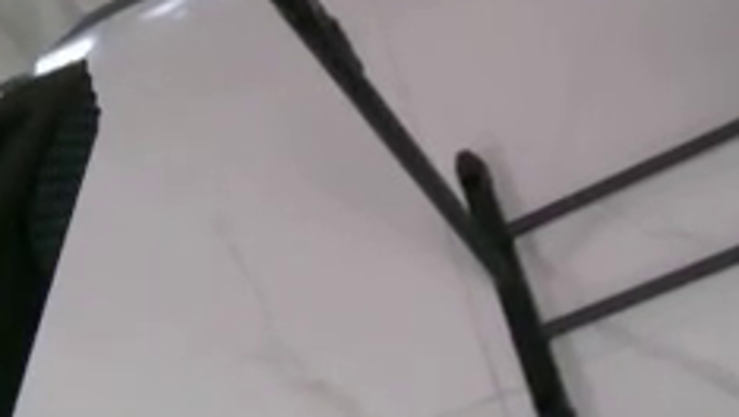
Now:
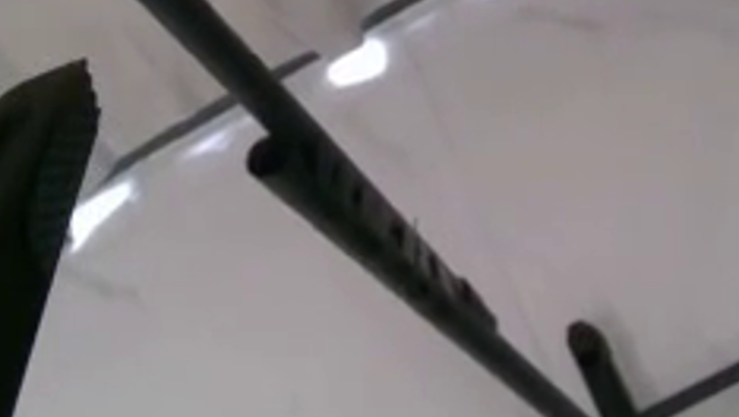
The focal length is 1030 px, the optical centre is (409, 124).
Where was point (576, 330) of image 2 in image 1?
[463, 157]
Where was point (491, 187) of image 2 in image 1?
[409, 48]
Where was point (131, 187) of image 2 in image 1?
[93, 43]
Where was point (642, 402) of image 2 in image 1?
[511, 215]
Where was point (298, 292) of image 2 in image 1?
[233, 130]
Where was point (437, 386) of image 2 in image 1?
[343, 207]
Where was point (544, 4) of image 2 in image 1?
out of view
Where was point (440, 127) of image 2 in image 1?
out of view
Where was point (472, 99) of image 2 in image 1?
out of view
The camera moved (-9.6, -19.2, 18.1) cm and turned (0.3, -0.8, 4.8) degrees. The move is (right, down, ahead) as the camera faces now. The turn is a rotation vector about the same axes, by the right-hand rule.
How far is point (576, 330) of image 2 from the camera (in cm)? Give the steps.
Match in image 1: (463, 157)
Lens distortion: small
Without the rotation = (463, 157) rotated by (-0.3, 0.8, -4.8) degrees = (480, 157)
Shift in y = 157 - 330 = -173 px
Pixels from centre = 157 - 124 = 33 px
Depth = (focal length * move down - pixels from centre * move ahead) / shift = (1030 * (-19.2) - 33 * 18.1) / (-173) = (-19776 - 597.3) / (-173) = -20373.3 / (-173) = 117.8 cm
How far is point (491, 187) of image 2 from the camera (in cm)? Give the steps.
Match in image 1: (409, 48)
Lens distortion: small
Without the rotation = (409, 48) rotated by (-0.3, 0.8, -4.8) degrees = (417, 53)
Shift in y = 53 - 187 = -134 px
Pixels from centre = 53 - 124 = -71 px
Depth = (focal length * move down - pixels from centre * move ahead) / shift = (1030 * (-19.2) - (-71) * 18.1) / (-134) = (-19776 - (-1285.1)) / (-134) = -18490.9 / (-134) = 138.0 cm
